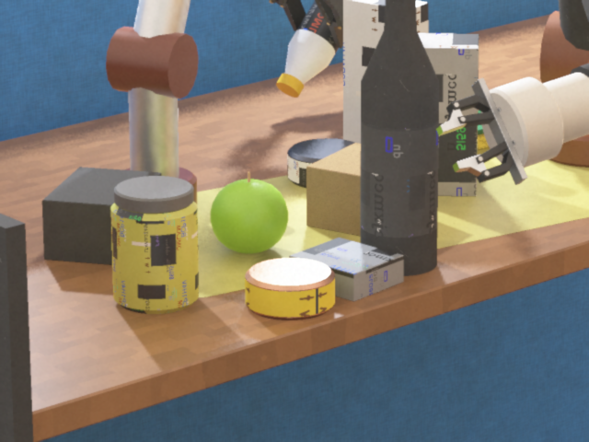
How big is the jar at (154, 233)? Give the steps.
Actual size: about 13.2 cm
Opposite edges: (153, 176), (156, 313)
Apparent size = sqrt((156 - 153)^2 + (313 - 176)^2) = 137 px
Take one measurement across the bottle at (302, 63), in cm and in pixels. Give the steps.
Actual size: about 9.4 cm
Opposite edges: (285, 93), (326, 24)
Apparent size = sqrt((326 - 285)^2 + (93 - 24)^2) = 80 px
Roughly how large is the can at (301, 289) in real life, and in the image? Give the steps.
Actual size: about 8.4 cm
Opposite edges: (245, 289), (334, 289)
Apparent size = 334 - 245 = 89 px
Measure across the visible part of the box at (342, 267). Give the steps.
Actual size: about 10.6 cm
Opposite edges: (292, 254), (398, 283)
Apparent size = sqrt((398 - 292)^2 + (283 - 254)^2) = 110 px
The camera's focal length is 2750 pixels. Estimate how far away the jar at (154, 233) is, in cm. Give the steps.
Depth = focal length * actual size / apparent size = 2750 * 13.2 / 137 = 265.0 cm
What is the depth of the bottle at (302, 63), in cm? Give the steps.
Depth = focal length * actual size / apparent size = 2750 * 9.4 / 80 = 323.1 cm
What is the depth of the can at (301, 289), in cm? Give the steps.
Depth = focal length * actual size / apparent size = 2750 * 8.4 / 89 = 259.6 cm
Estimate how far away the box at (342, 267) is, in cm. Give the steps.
Depth = focal length * actual size / apparent size = 2750 * 10.6 / 110 = 265.0 cm
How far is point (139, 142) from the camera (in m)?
2.85
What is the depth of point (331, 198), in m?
2.81
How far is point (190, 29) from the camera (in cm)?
329.1
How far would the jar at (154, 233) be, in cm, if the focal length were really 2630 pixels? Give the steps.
Depth = focal length * actual size / apparent size = 2630 * 13.2 / 137 = 253.4 cm
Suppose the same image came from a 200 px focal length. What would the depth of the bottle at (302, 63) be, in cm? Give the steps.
Depth = focal length * actual size / apparent size = 200 * 9.4 / 80 = 23.5 cm
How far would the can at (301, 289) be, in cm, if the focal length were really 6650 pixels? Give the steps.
Depth = focal length * actual size / apparent size = 6650 * 8.4 / 89 = 627.6 cm
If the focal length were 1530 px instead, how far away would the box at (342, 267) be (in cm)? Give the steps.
Depth = focal length * actual size / apparent size = 1530 * 10.6 / 110 = 147.4 cm
